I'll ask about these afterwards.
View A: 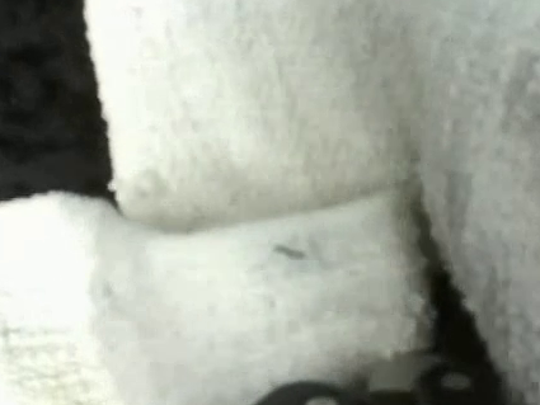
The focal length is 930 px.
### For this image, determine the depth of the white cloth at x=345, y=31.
Its depth is about 5.7 in.

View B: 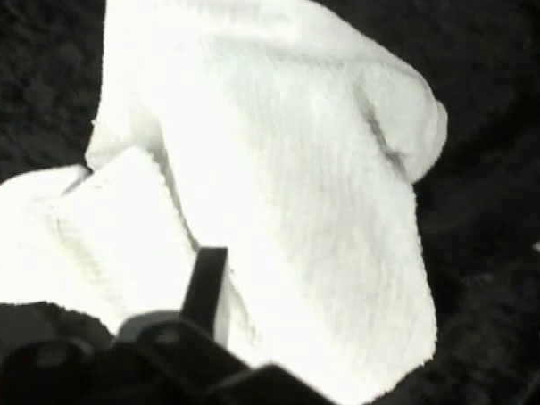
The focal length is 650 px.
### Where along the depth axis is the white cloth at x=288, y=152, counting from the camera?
9.5 in or so.

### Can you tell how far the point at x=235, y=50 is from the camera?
Maybe 10.1 in.

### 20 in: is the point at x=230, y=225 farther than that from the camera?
nope

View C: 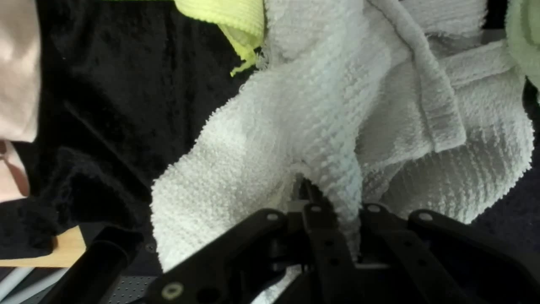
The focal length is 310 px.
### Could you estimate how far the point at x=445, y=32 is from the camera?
It's 5.9 in away.

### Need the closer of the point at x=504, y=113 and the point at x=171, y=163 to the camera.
That would be the point at x=504, y=113.

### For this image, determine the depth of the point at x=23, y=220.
The camera is 9.3 in from the point at x=23, y=220.

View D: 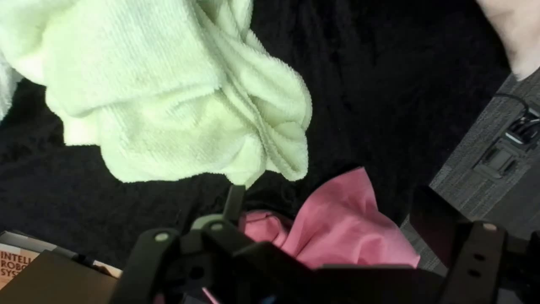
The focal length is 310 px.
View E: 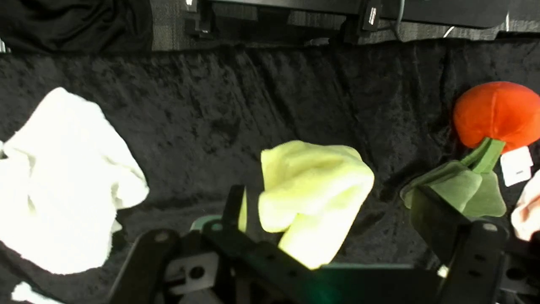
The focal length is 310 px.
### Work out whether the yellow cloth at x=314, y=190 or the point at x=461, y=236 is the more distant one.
Farther: the yellow cloth at x=314, y=190

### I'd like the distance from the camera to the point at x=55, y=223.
Around 13.1 in.

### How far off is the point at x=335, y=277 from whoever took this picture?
About 3.4 in.

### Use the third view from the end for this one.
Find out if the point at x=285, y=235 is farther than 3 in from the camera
yep

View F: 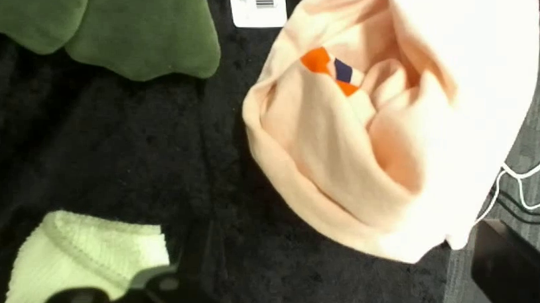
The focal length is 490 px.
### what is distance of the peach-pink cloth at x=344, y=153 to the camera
8.4 in from the camera.

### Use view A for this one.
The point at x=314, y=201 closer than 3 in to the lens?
nope

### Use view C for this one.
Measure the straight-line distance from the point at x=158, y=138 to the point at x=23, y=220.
Roughly 5.2 in.

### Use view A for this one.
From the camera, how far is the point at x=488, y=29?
About 5.1 in.

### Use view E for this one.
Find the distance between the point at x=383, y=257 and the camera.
15.9 in, roughly.

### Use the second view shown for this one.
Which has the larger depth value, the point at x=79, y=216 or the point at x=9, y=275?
That would be the point at x=9, y=275.

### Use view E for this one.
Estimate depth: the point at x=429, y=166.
The depth is 15.0 in.

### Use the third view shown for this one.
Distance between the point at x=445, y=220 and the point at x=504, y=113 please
Roughly 2.6 in in a straight line.

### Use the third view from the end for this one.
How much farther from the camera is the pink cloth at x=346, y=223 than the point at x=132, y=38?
2.9 in farther.

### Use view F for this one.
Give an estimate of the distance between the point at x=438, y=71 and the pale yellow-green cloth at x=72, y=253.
Looks like 7.0 in.

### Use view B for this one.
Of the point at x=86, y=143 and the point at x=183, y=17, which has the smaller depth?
The point at x=183, y=17, I think.

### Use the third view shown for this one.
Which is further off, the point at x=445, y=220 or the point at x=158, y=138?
The point at x=158, y=138 is farther.

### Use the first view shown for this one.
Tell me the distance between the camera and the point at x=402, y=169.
The point at x=402, y=169 sits about 5.9 in away.

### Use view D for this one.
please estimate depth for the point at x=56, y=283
26.4 in from the camera.

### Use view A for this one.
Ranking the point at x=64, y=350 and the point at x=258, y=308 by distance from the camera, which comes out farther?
Probably the point at x=64, y=350.

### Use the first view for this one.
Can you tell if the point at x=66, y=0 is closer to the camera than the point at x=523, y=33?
nope

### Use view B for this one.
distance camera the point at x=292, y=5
Its depth is about 10.5 in.

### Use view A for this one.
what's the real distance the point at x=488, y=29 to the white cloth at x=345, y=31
1.0 in

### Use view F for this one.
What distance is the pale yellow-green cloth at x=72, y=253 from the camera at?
It's 7.6 in away.

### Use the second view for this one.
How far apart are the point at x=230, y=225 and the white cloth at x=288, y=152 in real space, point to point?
1.4 in or so.

